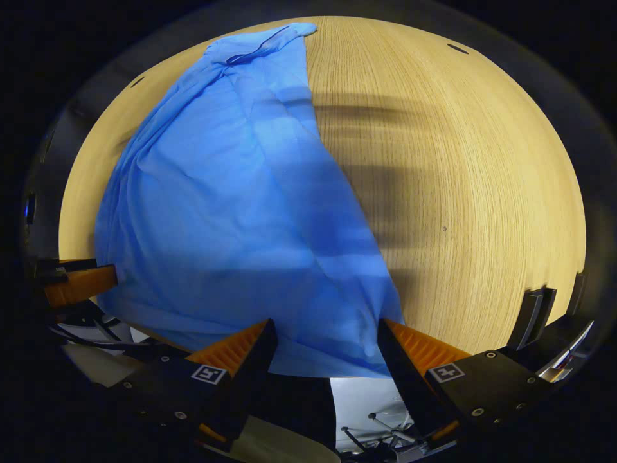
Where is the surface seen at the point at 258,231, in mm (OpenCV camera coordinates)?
(-33, 0, 133)

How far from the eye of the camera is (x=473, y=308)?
0.108 meters

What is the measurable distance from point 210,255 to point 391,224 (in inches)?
5.00

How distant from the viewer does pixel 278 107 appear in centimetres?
13.5

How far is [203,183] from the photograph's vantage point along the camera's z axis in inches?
5.40

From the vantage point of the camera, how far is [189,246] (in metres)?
0.136

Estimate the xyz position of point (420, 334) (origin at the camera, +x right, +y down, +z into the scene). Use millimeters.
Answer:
(70, 74, 102)

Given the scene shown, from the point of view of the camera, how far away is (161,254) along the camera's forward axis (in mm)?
136

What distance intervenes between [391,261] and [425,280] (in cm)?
3.0

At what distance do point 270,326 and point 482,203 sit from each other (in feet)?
0.624

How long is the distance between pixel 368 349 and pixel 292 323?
5.8 centimetres

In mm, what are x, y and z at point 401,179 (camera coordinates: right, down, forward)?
(64, -42, 128)

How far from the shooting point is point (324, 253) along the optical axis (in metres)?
0.126

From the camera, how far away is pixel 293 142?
13.0cm

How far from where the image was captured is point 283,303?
129mm

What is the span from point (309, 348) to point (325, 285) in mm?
57

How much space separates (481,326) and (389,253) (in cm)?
11.4

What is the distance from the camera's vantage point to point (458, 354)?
0.070 m
